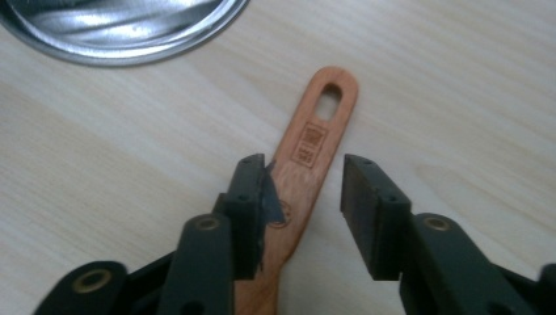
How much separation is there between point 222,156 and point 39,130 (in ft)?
0.283

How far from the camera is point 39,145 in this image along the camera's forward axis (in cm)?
13.2

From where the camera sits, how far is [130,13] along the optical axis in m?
0.149

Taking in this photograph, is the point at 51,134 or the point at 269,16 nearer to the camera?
the point at 51,134

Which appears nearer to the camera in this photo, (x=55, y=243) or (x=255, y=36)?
(x=55, y=243)

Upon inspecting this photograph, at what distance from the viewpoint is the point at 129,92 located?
142 mm

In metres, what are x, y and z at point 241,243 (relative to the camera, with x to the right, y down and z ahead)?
(-0.009, 0.023, 0.076)

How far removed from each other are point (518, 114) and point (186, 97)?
0.603 ft

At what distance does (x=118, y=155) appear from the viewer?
0.440ft

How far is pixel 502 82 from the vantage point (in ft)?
0.542

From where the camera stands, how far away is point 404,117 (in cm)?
15.3

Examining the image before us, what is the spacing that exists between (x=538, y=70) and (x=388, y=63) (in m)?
0.094

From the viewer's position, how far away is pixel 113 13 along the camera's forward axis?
0.484 ft

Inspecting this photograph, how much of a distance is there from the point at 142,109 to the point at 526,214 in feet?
0.664

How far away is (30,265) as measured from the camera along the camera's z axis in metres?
0.119

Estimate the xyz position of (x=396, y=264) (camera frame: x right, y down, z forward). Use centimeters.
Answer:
(3.2, 2.8, 7.5)
